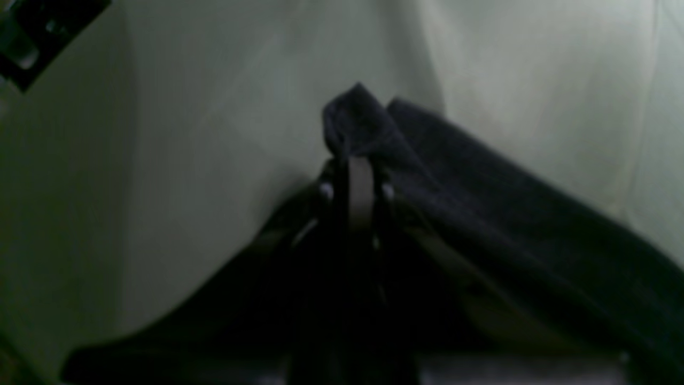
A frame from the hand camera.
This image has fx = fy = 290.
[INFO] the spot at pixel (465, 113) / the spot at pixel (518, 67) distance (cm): 5.9
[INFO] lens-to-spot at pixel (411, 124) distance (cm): 17.9
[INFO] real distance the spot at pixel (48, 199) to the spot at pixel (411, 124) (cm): 21.0
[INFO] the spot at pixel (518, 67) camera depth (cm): 20.3
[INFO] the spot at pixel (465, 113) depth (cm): 18.9
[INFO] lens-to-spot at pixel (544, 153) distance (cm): 18.4
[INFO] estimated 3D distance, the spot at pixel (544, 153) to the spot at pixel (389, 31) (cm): 13.1
